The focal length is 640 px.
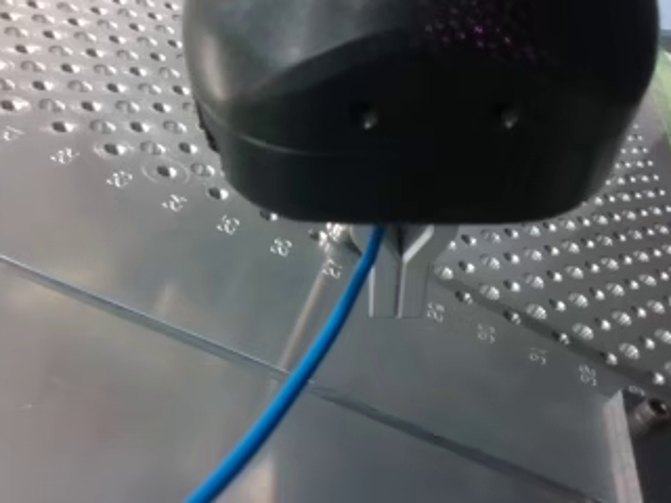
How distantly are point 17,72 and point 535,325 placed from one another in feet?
0.729

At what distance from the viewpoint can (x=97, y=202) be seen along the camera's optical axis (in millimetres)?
211

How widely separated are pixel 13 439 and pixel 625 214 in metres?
0.316

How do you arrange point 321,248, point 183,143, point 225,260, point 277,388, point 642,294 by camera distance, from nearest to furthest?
point 277,388
point 225,260
point 321,248
point 183,143
point 642,294

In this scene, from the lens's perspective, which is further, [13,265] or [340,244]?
[340,244]

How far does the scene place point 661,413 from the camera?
21.2 centimetres

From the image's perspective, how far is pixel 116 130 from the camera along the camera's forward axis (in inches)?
9.65

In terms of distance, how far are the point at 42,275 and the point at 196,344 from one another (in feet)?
0.154

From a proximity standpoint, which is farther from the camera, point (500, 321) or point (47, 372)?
point (500, 321)

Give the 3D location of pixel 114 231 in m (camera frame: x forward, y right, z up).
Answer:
(0.203, -0.070, 0.006)

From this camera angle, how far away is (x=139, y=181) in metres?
0.226

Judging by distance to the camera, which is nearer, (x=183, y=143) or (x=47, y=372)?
(x=47, y=372)

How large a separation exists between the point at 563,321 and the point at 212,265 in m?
0.138

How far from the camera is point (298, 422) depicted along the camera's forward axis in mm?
171

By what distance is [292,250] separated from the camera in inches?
8.91

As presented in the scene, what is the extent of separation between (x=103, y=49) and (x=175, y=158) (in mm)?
82

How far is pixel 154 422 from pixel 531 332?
0.143m

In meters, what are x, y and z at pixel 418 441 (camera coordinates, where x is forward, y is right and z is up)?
(0.180, 0.024, -0.054)

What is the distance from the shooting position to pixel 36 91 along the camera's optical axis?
0.810 ft

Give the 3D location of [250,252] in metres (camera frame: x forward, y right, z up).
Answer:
(0.217, -0.029, 0.000)

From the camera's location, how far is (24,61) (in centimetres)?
25.9

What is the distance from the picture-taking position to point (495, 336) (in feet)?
0.747

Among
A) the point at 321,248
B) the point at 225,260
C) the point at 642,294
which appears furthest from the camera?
the point at 642,294
